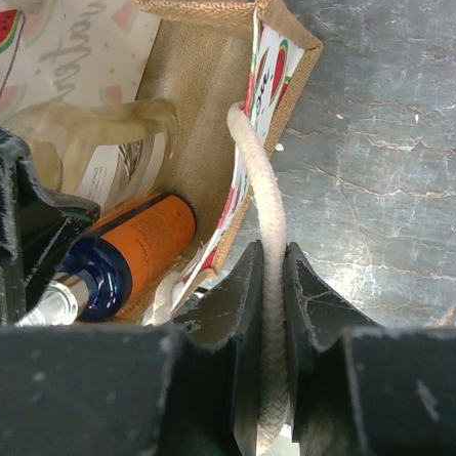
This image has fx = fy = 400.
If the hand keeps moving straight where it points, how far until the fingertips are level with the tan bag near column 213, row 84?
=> roughly 0.203 meters
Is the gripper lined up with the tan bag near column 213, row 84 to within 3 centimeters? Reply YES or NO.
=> NO
